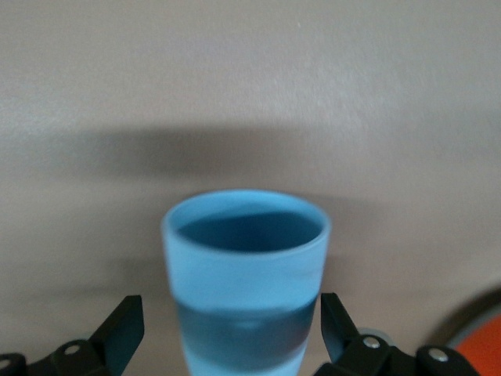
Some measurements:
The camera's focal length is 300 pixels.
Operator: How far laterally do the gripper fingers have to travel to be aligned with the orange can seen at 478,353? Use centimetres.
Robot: right by 14.0
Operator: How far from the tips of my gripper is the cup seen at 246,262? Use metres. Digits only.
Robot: 0.060
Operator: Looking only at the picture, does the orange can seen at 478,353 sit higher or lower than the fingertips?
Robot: lower
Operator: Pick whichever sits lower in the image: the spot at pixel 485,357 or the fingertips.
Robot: the spot at pixel 485,357
